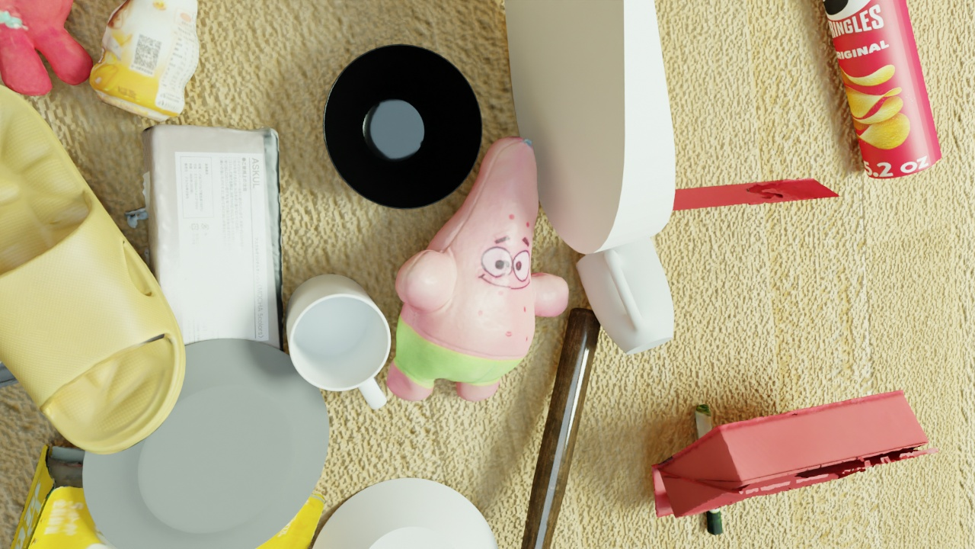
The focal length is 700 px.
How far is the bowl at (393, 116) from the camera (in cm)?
56.1
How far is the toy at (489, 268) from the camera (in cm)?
57.6
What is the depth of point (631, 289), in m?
0.568
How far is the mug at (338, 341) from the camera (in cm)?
55.9
